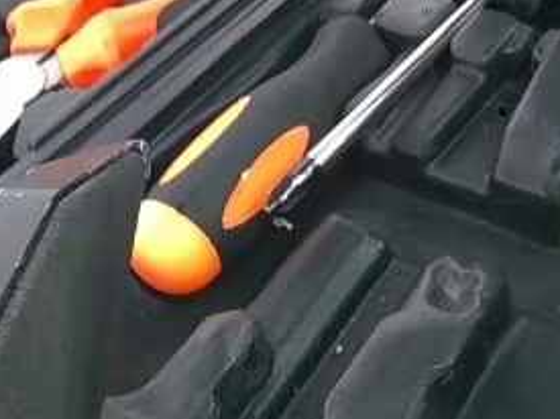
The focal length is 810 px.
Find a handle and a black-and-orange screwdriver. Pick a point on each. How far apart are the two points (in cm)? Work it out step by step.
Handle: pixel (200, 216), depth ≈ 16.7 cm
Black-and-orange screwdriver: pixel (251, 165), depth ≈ 17.6 cm
Difference in the image plane ≈ 1.4 cm
Depth difference = 17.6 − 16.7 = 0.9 cm
Straight-line distance = √(difference in the image plane² + depth difference²) = √(1.4² + 0.9²) = 1.7 cm
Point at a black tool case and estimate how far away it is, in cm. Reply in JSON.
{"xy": [471, 361], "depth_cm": 14.6}
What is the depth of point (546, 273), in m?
0.168
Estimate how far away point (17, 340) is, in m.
0.066
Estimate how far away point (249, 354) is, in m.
0.142
